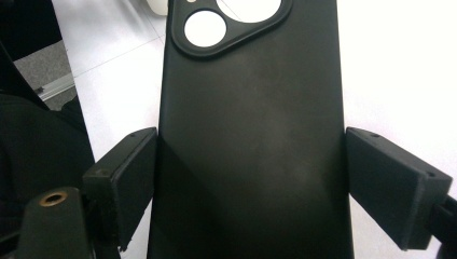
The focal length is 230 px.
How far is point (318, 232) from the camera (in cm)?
7.8
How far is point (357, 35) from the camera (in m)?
0.244
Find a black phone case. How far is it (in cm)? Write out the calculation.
Pixel: (251, 196)
Edge pixels: (159, 129), (343, 128)
Size in the image = sqrt((343 - 159)**2 + (129 - 128)**2) = 184 px
Real size ~ 6.8 cm
Depth = focal length * real size / size in the image = 230 * 6.8 / 184 = 8.5 cm
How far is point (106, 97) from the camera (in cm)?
24.4
